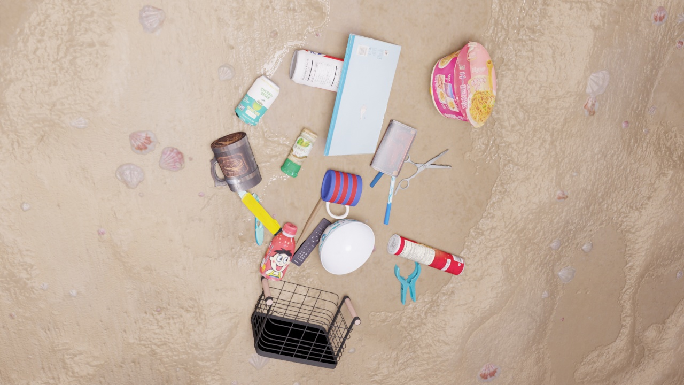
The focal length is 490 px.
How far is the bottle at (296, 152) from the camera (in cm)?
110.7
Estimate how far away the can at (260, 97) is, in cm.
103.6
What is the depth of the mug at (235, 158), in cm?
106.6
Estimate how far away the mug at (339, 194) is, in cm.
114.9
